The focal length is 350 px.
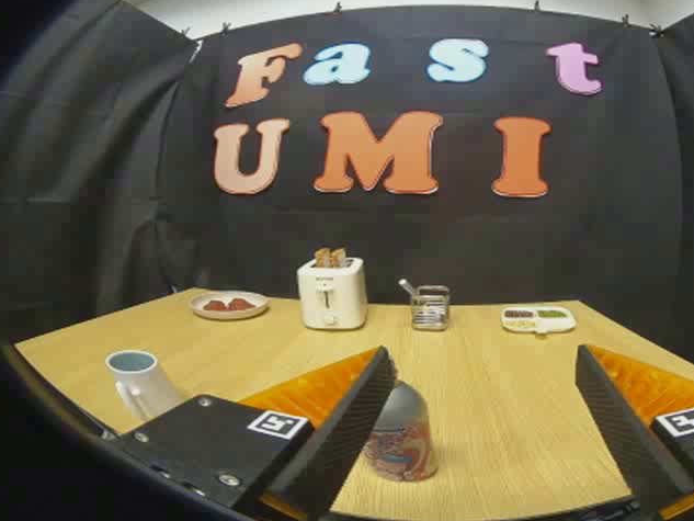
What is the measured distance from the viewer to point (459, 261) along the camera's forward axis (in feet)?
3.155

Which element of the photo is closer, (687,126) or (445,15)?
(687,126)

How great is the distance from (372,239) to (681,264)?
0.988 metres

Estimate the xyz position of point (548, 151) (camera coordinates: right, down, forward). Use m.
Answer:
(0.557, -0.354, 0.833)

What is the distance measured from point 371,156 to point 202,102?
0.773 m

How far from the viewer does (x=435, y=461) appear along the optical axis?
0.989 feet

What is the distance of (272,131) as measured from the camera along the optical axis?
3.600 ft

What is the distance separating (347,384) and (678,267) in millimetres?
1149

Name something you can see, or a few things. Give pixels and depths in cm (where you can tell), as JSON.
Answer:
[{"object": "small white tray", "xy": [538, 319], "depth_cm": 71.3}, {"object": "white toaster", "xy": [332, 293], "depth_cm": 80.5}, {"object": "white cup", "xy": [137, 382]}, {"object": "wooden table", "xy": [509, 411], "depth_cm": 40.7}, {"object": "metal holder", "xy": [429, 307], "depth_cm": 80.3}, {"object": "plate", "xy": [229, 305], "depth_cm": 96.7}]

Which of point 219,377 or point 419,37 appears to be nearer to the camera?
point 219,377

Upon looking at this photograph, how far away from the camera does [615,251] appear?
0.798m

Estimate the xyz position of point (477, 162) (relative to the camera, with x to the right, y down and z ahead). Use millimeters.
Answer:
(357, -315, 906)

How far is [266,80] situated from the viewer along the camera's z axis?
109.2 centimetres

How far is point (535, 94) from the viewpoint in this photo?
81.8cm

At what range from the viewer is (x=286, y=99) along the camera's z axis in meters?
1.070

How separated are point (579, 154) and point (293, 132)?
0.898m

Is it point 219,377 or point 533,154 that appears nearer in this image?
point 219,377

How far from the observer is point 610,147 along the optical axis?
2.508 feet
